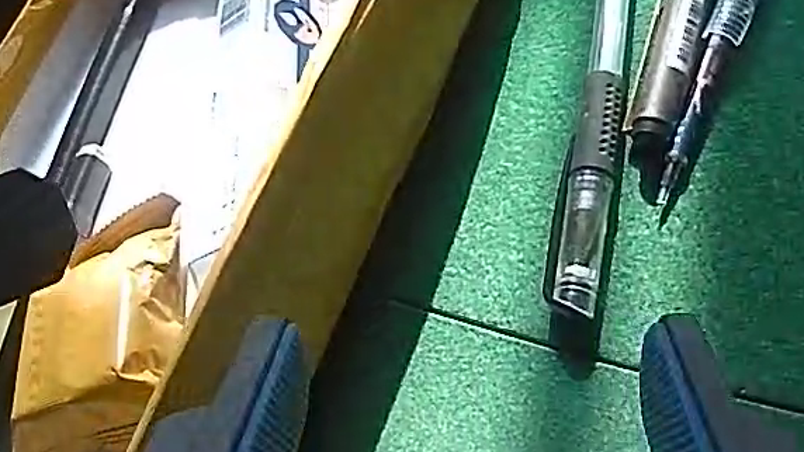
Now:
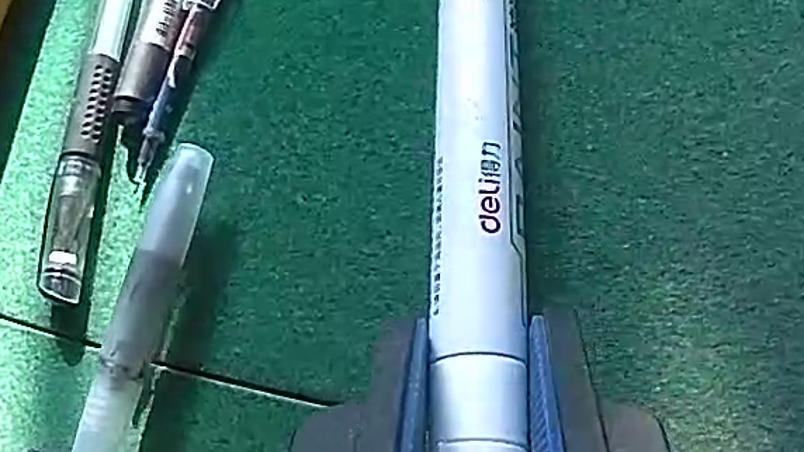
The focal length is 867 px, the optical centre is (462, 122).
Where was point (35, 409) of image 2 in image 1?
[526, 421]
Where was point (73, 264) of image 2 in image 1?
[591, 278]
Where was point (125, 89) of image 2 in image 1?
[648, 110]
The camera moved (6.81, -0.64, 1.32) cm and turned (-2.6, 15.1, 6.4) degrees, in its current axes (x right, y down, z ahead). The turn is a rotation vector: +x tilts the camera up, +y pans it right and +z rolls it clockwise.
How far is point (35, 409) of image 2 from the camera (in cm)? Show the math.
Match in image 1: (526, 421)
Lens distortion: too large to triangulate
Estimated depth ≈ 16.9 cm
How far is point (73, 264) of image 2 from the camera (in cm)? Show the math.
Match in image 1: (591, 278)
Lens distortion: too large to triangulate
Estimated depth ≈ 17.7 cm
